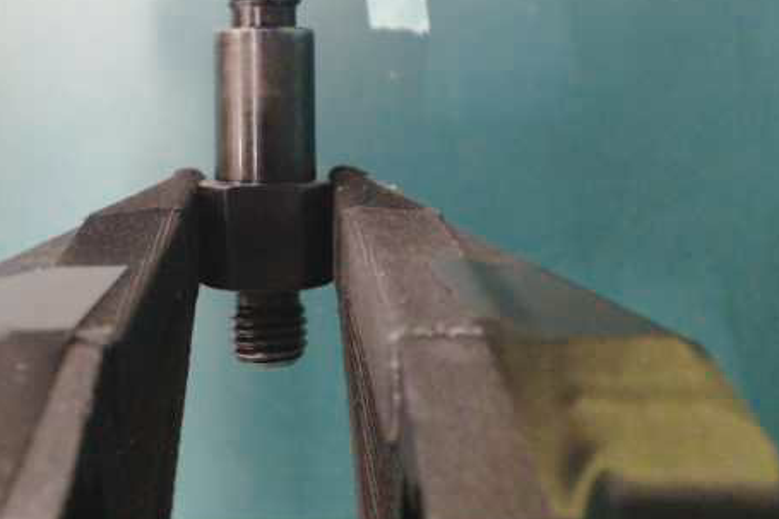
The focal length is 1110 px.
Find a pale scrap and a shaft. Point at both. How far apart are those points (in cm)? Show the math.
Pale scrap: at (398, 0), depth ≈ 19.7 cm
Shaft: at (262, 108), depth ≈ 14.6 cm
Gap across the image ≈ 3.2 cm
Depth gap = 19.7 - 14.6 = 5.1 cm
Straight-line distance = sqrt(gap across the image^2 + depth gap^2) = sqrt(3.2^2 + 5.1^2) = 6.0 cm
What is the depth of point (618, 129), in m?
0.188
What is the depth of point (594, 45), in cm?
19.3
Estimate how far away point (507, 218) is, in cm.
18.7
